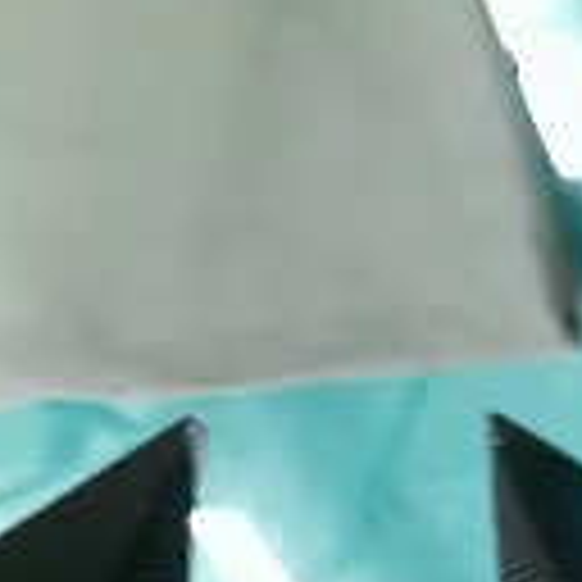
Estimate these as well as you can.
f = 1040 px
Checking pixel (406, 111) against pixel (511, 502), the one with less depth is pixel (511, 502).
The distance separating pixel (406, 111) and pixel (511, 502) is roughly 3.9 in.
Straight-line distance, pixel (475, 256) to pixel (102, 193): 3.9 in.
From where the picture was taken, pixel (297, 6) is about 8.5 in away.
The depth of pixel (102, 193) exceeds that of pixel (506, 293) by 1.5 in.
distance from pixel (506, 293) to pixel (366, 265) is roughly 1.3 in
